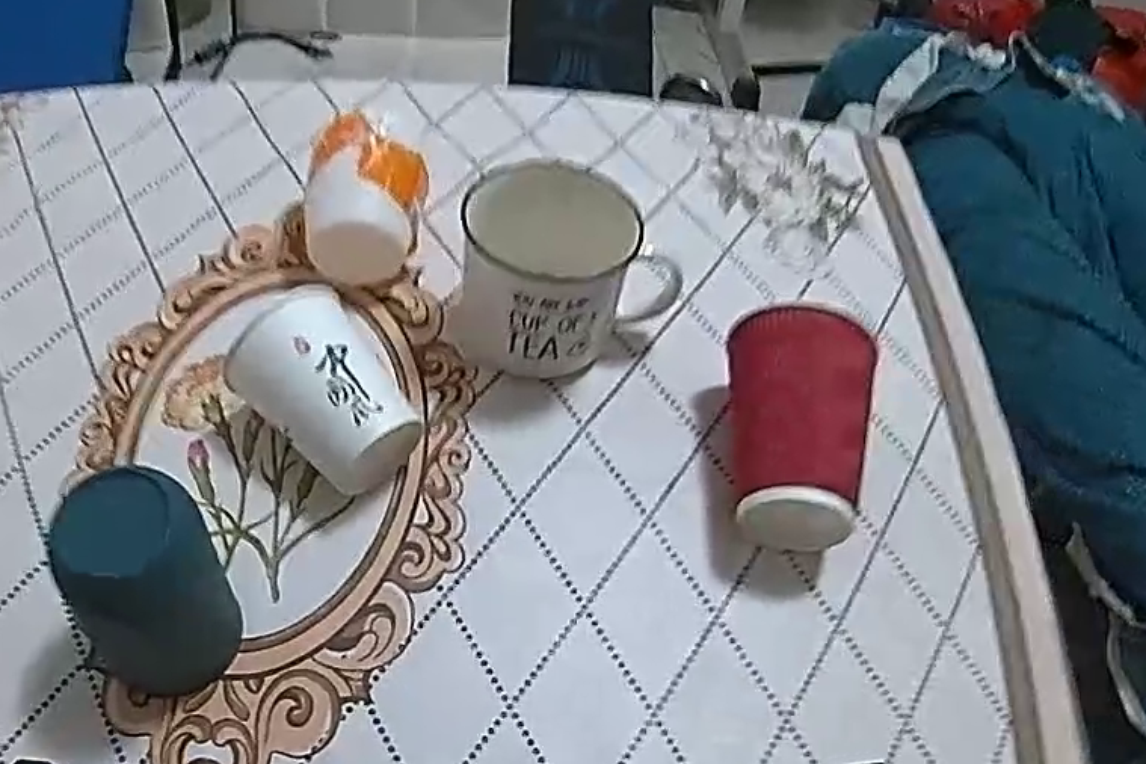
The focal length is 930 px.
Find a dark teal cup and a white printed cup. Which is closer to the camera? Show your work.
Dark teal cup: pixel (141, 576), depth ≈ 33.0 cm
White printed cup: pixel (326, 387), depth ≈ 43.1 cm
Comparison: 33.0 < 43.1
Closer: dark teal cup
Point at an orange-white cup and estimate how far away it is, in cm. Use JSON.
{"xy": [360, 198], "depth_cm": 49.4}
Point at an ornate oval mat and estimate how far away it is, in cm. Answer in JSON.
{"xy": [304, 542], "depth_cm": 45.3}
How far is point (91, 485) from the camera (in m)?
0.345
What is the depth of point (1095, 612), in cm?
115.5
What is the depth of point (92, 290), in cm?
53.5
